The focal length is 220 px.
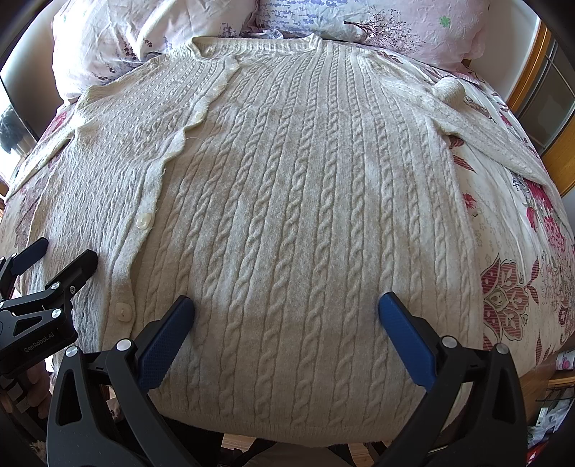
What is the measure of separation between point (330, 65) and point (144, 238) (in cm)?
27.2

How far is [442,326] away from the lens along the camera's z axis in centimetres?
9.7

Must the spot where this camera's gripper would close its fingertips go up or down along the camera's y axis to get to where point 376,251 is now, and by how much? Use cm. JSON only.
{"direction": "up", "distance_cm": 2.6}

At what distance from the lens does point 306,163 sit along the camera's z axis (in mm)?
143

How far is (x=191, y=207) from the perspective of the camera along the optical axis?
128 millimetres

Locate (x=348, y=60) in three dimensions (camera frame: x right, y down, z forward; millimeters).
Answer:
(82, -230, 221)

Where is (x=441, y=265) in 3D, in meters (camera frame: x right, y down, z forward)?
(0.094, 0.020, 0.111)

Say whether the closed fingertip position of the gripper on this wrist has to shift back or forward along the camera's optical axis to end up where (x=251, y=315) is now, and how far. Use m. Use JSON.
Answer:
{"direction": "back", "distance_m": 0.025}

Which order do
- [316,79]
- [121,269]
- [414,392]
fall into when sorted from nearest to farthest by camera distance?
[414,392] < [121,269] < [316,79]

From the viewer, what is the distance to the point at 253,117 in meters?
0.164

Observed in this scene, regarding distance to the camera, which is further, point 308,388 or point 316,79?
point 316,79

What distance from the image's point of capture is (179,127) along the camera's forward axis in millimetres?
163

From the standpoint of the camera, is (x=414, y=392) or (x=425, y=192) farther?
(x=425, y=192)

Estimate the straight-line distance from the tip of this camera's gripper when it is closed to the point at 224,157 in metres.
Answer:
0.101

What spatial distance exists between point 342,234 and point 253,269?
52 millimetres

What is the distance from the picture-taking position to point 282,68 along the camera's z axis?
211mm

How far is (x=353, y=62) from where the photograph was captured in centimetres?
21.7

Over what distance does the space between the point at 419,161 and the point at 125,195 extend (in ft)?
0.732

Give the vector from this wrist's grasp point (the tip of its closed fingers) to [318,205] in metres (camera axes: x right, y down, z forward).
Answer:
(0.017, -0.053, 0.000)

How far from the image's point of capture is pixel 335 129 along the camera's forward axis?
0.515 ft

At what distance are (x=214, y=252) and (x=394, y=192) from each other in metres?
0.118

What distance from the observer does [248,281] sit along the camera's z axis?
0.365 ft

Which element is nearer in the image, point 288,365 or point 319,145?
point 288,365

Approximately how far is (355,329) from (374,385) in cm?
3.4

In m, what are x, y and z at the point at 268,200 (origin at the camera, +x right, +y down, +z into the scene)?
(-0.011, -0.020, 0.132)

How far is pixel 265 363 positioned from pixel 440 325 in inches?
3.92

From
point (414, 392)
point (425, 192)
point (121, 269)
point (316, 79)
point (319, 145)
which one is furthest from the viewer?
point (316, 79)
